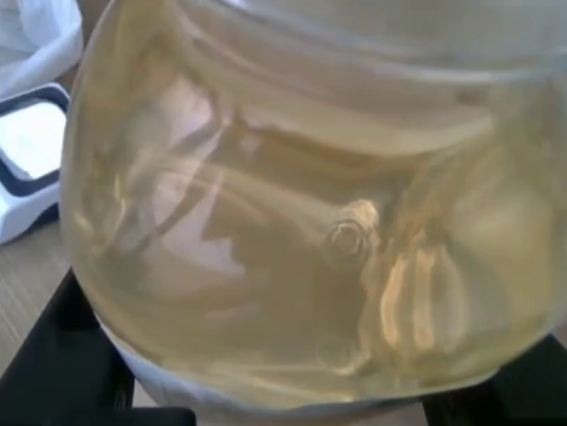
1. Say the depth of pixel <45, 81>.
16.2in
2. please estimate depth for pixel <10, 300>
12.6in
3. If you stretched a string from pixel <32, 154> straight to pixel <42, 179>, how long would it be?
0.9in
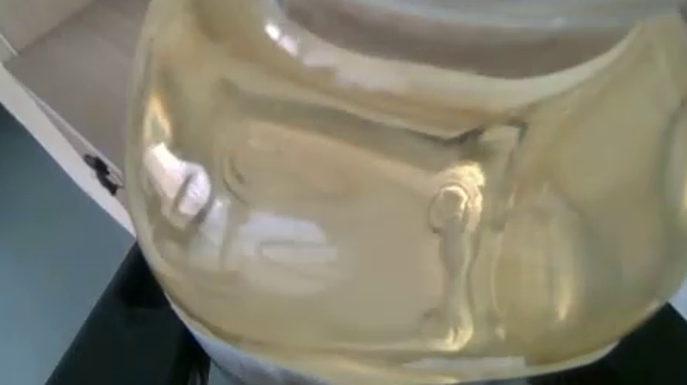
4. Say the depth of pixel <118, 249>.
50.1in
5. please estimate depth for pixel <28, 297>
47.8in
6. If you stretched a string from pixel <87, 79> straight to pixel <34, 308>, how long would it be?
35.8in
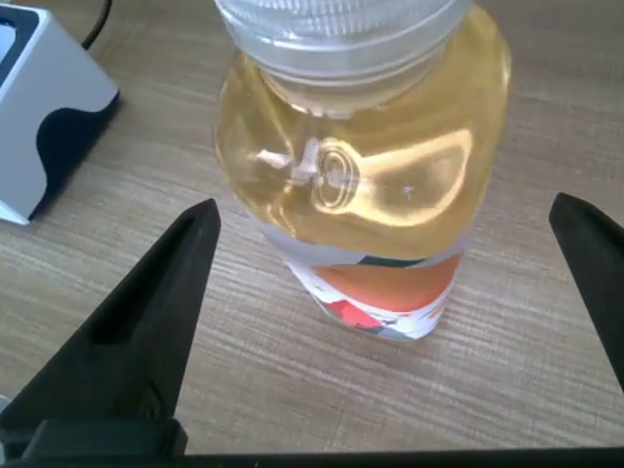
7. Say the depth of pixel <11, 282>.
10.2in
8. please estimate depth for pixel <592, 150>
8.8in
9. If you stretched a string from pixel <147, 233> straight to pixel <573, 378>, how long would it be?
9.1in
